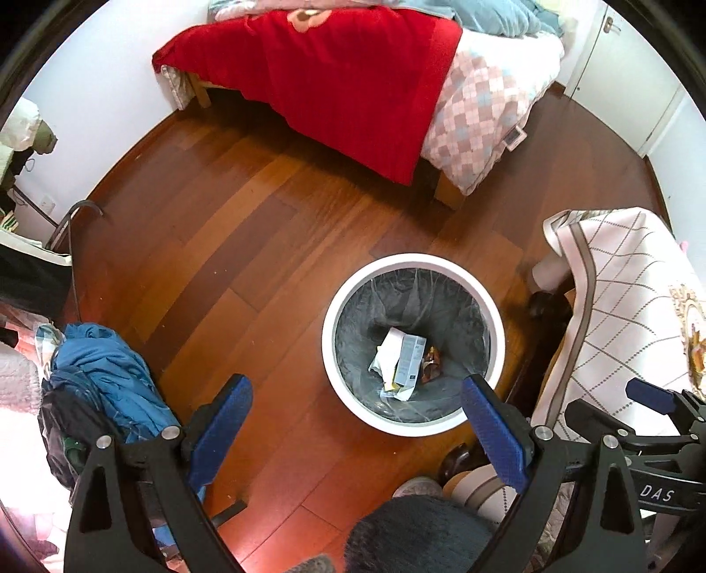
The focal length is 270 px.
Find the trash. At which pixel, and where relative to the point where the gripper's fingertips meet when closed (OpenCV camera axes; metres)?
(404, 359), offset (0.099, 0.088, 0.398)

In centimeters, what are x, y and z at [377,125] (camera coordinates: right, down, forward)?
(5.5, -41.5, 55.3)

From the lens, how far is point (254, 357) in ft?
1.966

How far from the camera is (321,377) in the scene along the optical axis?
58.3 cm

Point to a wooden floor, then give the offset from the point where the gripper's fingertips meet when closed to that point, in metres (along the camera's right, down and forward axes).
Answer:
[212, 246], offset (-0.421, -0.188, 0.577)

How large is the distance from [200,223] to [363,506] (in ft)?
2.987

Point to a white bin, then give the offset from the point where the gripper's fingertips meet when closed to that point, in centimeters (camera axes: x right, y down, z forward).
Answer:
(412, 430), offset (7.1, 12.6, 16.8)

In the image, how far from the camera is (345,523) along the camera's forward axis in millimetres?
460

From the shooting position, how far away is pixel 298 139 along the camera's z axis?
85.4 cm

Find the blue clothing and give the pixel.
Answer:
(105, 375)

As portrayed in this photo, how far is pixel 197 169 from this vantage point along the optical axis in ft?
2.727

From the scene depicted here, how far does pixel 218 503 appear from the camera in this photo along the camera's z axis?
466 millimetres

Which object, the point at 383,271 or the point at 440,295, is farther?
the point at 440,295

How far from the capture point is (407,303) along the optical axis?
487mm

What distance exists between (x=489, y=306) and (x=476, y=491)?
252 mm

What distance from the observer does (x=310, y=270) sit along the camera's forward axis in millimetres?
673

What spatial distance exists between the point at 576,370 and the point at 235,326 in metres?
0.705

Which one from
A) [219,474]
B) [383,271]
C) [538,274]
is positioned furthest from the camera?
[538,274]

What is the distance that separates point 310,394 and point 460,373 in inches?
12.89

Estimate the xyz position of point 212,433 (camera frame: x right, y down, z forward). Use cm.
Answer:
(-4.7, 4.5, 7.3)

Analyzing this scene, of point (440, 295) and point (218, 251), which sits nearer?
point (440, 295)
